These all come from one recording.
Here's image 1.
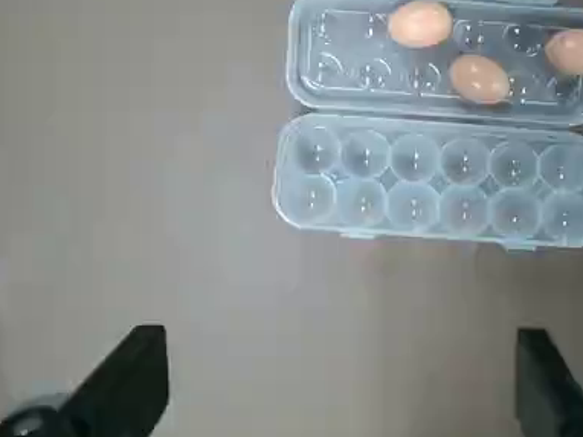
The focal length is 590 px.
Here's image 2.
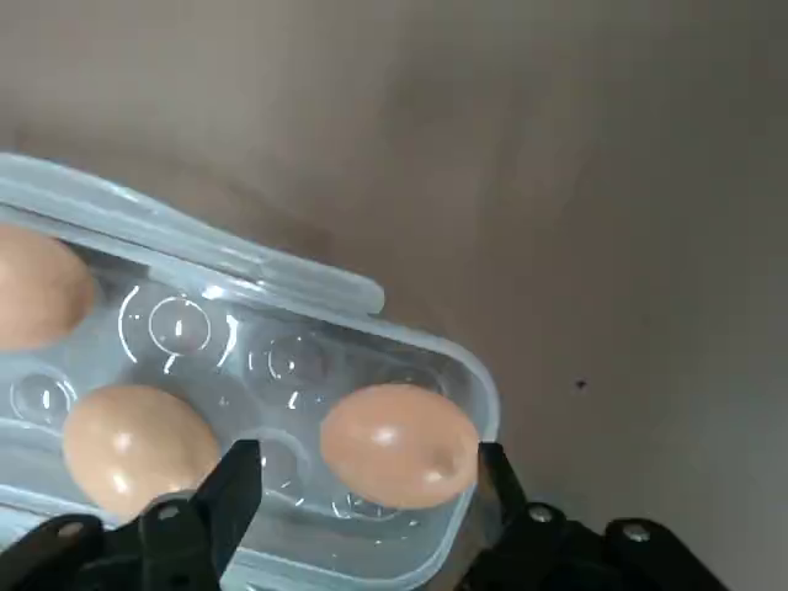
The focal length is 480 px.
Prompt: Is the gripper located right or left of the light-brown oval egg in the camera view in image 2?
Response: Right.

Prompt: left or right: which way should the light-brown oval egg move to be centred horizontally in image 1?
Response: Left.

